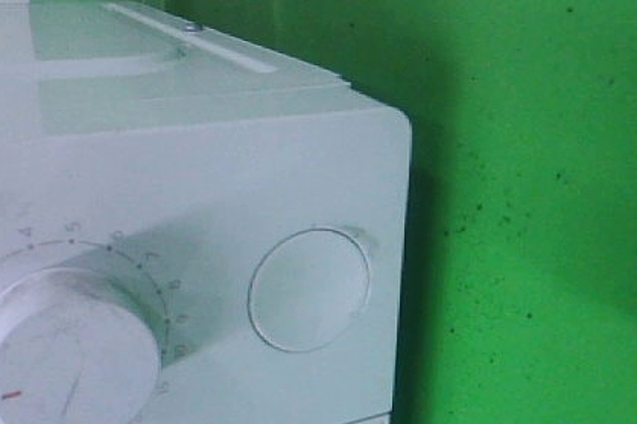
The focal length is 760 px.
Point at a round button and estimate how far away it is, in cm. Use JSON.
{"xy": [309, 289], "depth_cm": 19.6}
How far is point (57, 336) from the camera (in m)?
0.156
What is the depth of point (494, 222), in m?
0.194
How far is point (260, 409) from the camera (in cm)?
20.7
